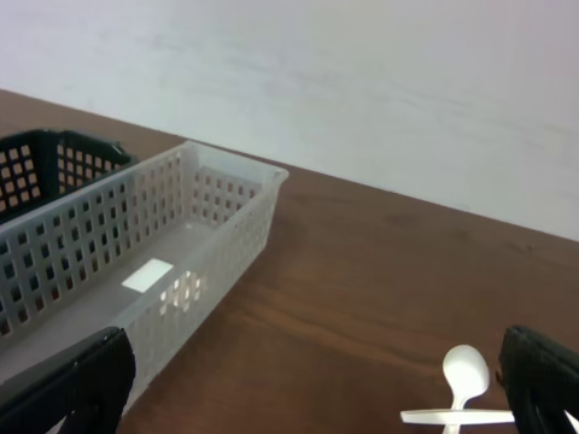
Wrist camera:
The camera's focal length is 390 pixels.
Q: Can you tell me whether the spot at (306, 414) or the spot at (567, 377) is closer to the camera?
A: The spot at (567, 377).
Q: Can you tell me whether the spot at (355, 300) or the spot at (120, 362) is closer to the camera?
A: The spot at (120, 362).
Q: Can you tell me whether the spot at (425, 31) or the spot at (120, 201) is closer to the camera?
A: The spot at (120, 201).
Q: If you measured straight from the spot at (120, 201) to the spot at (425, 31) with a ruler, what would you get?
A: 411 mm.
